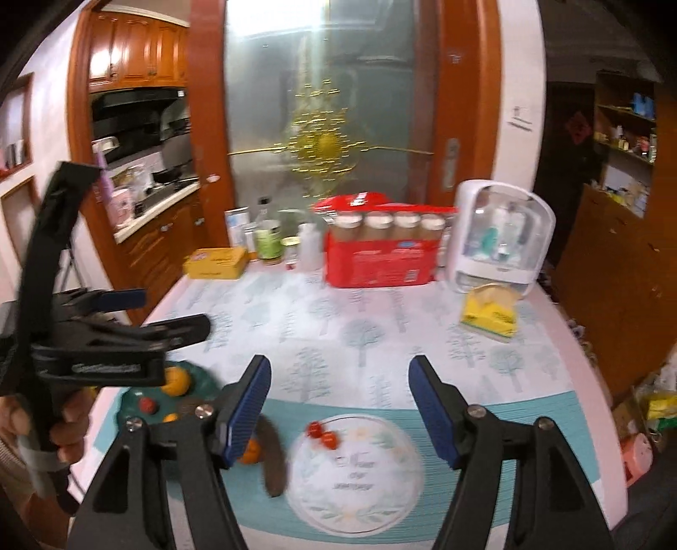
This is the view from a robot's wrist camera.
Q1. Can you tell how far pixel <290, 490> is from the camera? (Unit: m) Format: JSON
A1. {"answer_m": 0.281}

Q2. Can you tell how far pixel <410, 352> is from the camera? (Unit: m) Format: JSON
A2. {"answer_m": 0.489}

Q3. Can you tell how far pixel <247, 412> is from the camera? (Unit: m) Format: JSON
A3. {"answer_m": 0.087}

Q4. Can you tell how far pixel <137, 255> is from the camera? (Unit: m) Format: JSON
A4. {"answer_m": 1.145}

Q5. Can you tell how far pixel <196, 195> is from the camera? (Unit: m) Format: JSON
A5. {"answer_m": 1.700}

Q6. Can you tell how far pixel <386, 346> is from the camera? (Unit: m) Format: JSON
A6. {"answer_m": 0.503}

